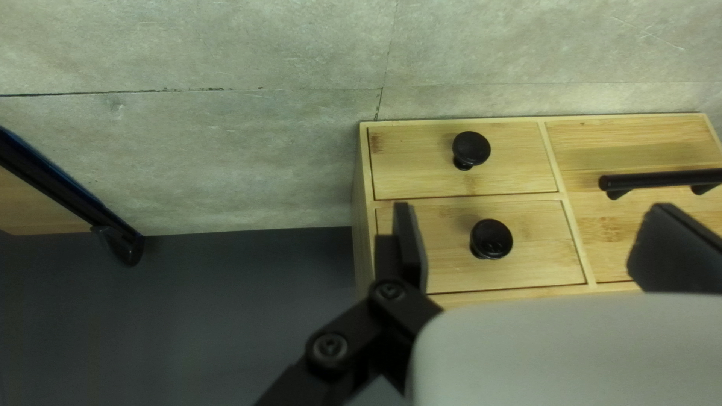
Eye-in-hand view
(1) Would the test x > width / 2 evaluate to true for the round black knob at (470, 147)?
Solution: yes
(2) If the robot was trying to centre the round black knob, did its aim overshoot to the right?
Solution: no
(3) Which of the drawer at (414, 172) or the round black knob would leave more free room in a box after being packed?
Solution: the round black knob
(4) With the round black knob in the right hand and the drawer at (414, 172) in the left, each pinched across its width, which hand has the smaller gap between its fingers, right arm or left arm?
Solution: right arm
